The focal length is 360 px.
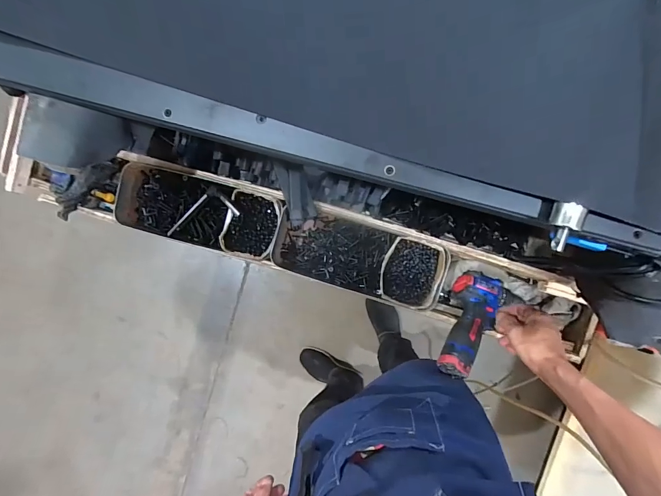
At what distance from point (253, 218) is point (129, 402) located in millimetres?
1205

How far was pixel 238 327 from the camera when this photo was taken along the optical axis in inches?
53.40

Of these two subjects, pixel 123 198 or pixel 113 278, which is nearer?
pixel 123 198

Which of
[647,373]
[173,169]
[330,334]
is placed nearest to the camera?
[173,169]

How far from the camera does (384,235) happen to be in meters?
0.689

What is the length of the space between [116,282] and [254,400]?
0.692 meters

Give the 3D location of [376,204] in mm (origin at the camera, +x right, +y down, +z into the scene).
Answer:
(88, -83, 695)

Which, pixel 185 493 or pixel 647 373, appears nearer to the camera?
pixel 647 373

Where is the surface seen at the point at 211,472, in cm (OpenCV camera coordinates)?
(-44.7, 84.4, 136.3)

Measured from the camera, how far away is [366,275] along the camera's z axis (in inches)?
27.19

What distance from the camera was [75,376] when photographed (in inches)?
57.71

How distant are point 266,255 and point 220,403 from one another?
3.073ft

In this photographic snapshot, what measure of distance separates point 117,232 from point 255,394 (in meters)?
0.783

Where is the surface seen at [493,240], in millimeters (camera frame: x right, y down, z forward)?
(338, -16, 747)

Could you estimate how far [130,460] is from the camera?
1409 mm

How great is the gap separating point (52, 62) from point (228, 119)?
25.9cm

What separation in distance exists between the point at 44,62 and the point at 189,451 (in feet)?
4.487

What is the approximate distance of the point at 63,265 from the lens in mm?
1402

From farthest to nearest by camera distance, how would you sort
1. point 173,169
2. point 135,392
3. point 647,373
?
point 135,392
point 647,373
point 173,169

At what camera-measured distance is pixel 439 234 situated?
736mm

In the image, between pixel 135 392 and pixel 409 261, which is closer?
pixel 409 261

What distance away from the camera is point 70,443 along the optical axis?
143.6 centimetres

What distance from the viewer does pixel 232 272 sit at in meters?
1.342
